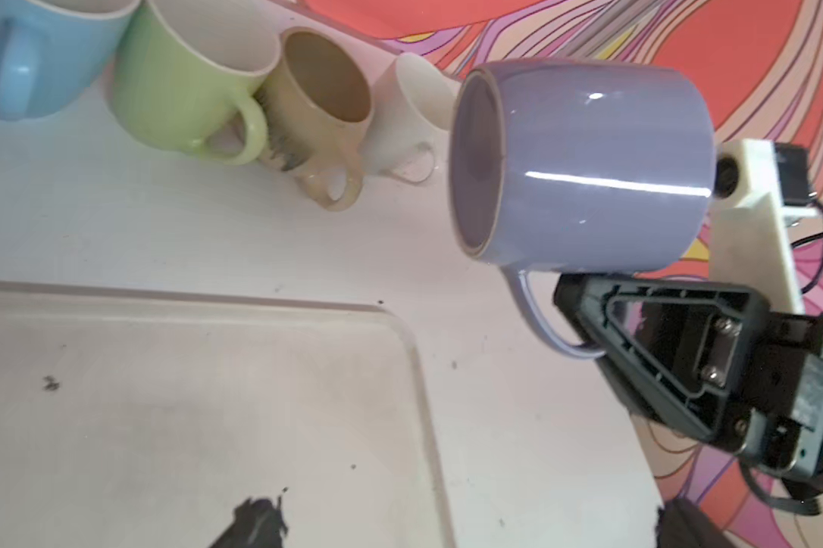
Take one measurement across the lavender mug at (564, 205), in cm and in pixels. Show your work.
Real size ≈ 10.2 cm
Edges: (449, 199), (705, 214)
Size in the image = √((705 - 449)² + (214 - 199)²) = 256 px
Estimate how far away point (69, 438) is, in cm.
25.9
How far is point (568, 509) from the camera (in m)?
0.525
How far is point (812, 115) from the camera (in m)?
0.637
